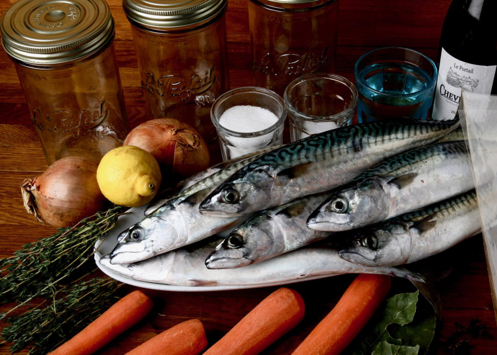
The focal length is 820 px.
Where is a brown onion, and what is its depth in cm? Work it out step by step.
Location: (171, 146)
Endpoints: (133, 128), (209, 163)
Size in pixels = √((209 - 133)² + (163 - 128)²) = 84 px
Real size ≈ 8.2 cm
Distance = focal length × real size / size in pixels = 820 × 8.2 / 84 = 80.0 cm
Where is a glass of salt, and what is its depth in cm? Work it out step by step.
Location: (248, 121)
Endpoints: (218, 136), (284, 104)
Size in pixels = √((284 - 218)² + (136 - 104)²) = 73 px
Real size ≈ 7.4 cm
Distance = focal length × real size / size in pixels = 820 × 7.4 / 73 = 83.1 cm
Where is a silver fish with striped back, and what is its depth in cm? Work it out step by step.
Location: (319, 164)
Endpoints: (200, 206), (456, 119)
Size in pixels = √((456 - 200)² + (206 - 119)²) = 270 px
Real size ≈ 24.2 cm
Distance = focal length × real size / size in pixels = 820 × 24.2 / 270 = 73.5 cm
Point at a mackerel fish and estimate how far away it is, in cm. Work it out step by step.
Location: (246, 275)
Endpoints: (107, 268), (417, 275)
Size in pixels = √((417 - 107)² + (275 - 268)²) = 310 px
Real size ≈ 27.3 cm
Distance = focal length × real size / size in pixels = 820 × 27.3 / 310 = 72.2 cm
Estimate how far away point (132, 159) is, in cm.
74.9
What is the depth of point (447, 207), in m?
0.723
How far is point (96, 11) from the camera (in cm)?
78.8
